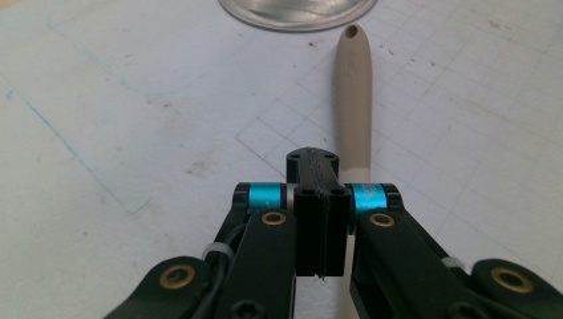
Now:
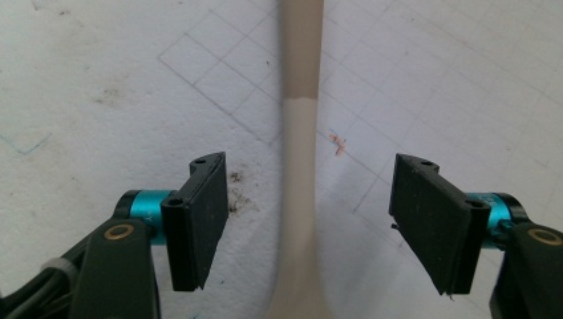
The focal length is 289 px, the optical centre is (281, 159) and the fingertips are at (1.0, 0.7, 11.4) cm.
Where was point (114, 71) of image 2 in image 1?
[202, 148]
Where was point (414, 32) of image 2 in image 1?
[454, 110]
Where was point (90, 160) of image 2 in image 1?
[181, 220]
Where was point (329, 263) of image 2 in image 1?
out of view
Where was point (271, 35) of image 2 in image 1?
[327, 117]
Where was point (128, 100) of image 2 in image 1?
[211, 171]
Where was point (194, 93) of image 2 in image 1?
[264, 165]
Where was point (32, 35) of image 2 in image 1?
[144, 122]
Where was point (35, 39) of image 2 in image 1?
[146, 125]
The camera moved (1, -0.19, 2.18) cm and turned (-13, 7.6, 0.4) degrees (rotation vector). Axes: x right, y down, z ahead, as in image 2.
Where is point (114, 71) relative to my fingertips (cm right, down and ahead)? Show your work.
Match in image 1: (202, 148)
Lens distortion: small
Without the rotation = (202, 148) rotated by (13, -7.6, -0.4) degrees = (155, 79)
Disparity in x = 155 - 114 = 41 px
Pixels from centre = 155 - 281 = -126 px
Depth = (focal length · move right - pixels from centre · move ahead) / disparity = (289 · 1 - (-126) · 2.18) / 41 = (289 - (-274.68)) / 41 = 563.68 / 41 = 13.7 cm
Right of the camera = (x - centre x) · depth / focal length = (114 - 281) · 13.7 / 289 = -7.9 cm
Down from the camera = (y - centre y) · depth / focal length = (71 - 159) · 13.7 / 289 = -4.2 cm
Offset = (right, down, depth) - fingertips = (-7.9, -4.2, 13.7) - (1.0, 0.7, 11.4) = (-8.9, -4.9, 2.3) cm
Between the fingers? no
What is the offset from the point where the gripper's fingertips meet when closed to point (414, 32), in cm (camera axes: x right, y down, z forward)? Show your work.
Match in image 1: (454, 110)
Lens distortion: small, but the parallax is too slight for a reliable depth
Estimated depth ≈ 16.1 cm
Right of the camera = (x - centre x) · depth / focal length = (414 - 281) · 16.1 / 289 = 7.4 cm
Down from the camera = (y - centre y) · depth / focal length = (32 - 159) · 16.1 / 289 = -7.1 cm
Offset = (right, down, depth) - fingertips = (7.4, -7.1, 16.1) - (1.0, 0.7, 11.4) = (6.4, -7.8, 4.7) cm
Between the fingers? no
